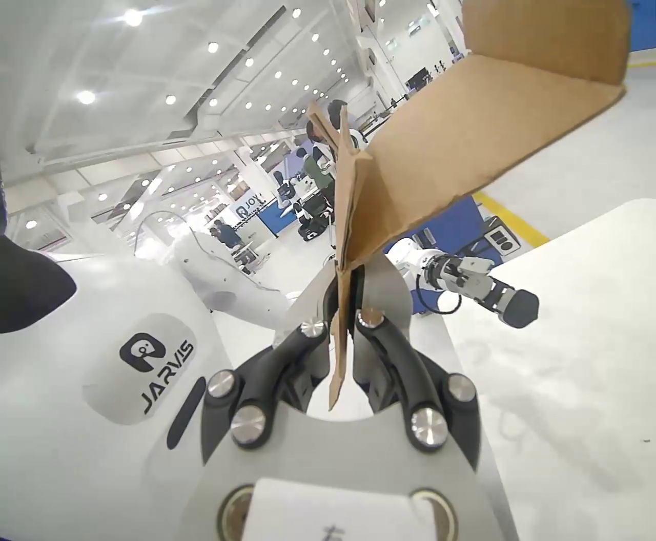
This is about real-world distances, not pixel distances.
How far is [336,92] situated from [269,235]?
4.433m

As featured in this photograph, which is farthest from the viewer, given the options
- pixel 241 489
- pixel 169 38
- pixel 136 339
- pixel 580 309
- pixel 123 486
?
pixel 169 38

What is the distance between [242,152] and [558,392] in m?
6.954

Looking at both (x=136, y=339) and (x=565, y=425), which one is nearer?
(x=136, y=339)

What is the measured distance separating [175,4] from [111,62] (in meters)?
1.097

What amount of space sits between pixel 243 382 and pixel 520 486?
19.96 inches

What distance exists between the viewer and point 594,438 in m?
0.331

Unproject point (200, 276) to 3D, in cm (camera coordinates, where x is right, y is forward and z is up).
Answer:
(-22.9, 40.7, -2.7)

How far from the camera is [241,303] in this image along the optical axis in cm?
47.2

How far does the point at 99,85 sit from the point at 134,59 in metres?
0.592

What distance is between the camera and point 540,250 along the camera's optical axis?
65.6cm

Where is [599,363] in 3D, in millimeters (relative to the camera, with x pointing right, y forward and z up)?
(453, 397, -178)

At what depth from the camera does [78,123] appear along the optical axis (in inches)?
120.98

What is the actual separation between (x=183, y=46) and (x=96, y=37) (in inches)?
50.20

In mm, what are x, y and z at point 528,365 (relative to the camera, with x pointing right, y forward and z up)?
(375, 469, -204)

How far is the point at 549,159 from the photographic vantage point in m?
2.268

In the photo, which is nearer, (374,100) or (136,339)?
(136,339)

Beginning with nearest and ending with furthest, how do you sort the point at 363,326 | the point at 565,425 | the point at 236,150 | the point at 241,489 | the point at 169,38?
1. the point at 241,489
2. the point at 363,326
3. the point at 565,425
4. the point at 169,38
5. the point at 236,150

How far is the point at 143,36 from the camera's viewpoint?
9.258 feet

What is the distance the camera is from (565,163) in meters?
2.067

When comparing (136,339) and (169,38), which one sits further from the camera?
(169,38)

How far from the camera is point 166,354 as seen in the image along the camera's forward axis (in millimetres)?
229

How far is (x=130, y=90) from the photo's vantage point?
10.921 ft
